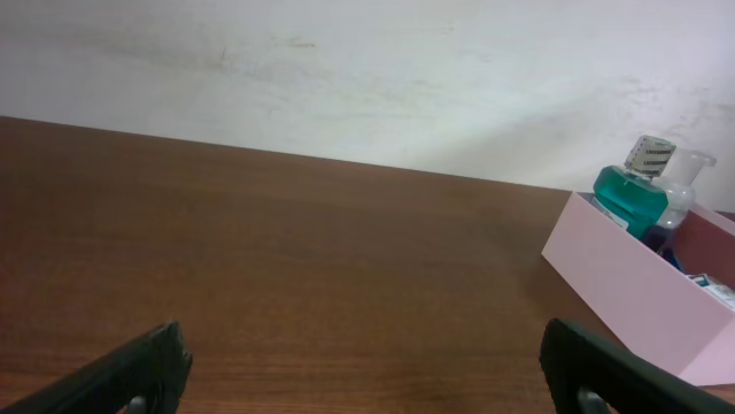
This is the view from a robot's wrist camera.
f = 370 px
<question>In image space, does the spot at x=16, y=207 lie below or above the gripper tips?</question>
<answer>The spot at x=16, y=207 appears above the gripper tips in the image.</answer>
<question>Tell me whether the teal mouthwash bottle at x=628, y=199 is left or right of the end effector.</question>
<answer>Going by the photo, right.</answer>
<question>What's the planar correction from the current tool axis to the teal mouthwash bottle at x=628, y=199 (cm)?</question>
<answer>You'd move 26.7 centimetres to the right and 8.7 centimetres down.</answer>
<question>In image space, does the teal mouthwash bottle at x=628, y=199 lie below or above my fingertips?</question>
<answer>In the frame, the teal mouthwash bottle at x=628, y=199 is above the fingertips.</answer>
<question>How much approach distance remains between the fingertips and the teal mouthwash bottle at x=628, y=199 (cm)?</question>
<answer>Roughly 27.5 centimetres ahead of the tips.</answer>
